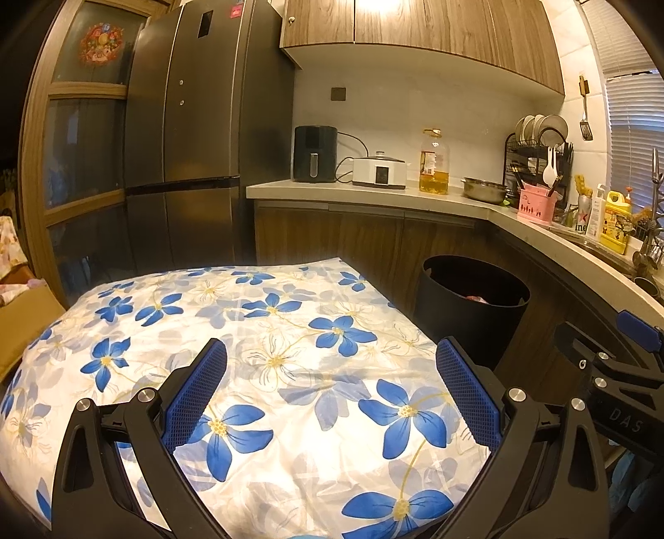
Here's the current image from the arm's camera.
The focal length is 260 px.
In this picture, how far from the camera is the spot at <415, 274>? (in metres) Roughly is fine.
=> I'd say 1.00 metres.
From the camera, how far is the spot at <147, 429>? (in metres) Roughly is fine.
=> Close to 0.05 metres.
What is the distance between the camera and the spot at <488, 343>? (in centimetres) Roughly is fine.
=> Depth: 35 centimetres.
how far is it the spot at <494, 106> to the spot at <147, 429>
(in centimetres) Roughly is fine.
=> Estimated: 180 centimetres.
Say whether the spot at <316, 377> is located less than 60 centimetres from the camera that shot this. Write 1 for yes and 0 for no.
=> 1
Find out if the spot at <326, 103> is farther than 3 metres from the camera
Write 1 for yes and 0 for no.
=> 0
